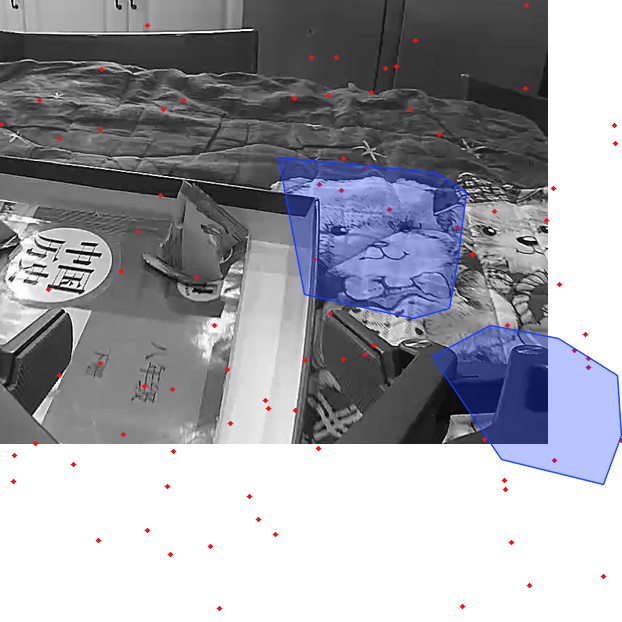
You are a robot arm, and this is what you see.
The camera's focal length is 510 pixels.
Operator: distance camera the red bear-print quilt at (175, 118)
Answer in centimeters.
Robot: 50.7 cm
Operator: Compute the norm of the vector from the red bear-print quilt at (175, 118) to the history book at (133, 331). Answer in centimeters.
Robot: 28.4 cm
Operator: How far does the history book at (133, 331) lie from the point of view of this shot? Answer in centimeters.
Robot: 27.9 cm
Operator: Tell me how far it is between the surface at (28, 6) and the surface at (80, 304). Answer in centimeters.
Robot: 187.2 cm
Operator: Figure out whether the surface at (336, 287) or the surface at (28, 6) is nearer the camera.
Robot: the surface at (336, 287)
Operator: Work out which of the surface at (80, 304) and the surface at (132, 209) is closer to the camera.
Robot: the surface at (80, 304)
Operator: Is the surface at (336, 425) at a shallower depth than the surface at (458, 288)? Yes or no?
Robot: yes
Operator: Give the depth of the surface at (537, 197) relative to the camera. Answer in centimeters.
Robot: 44.2 cm
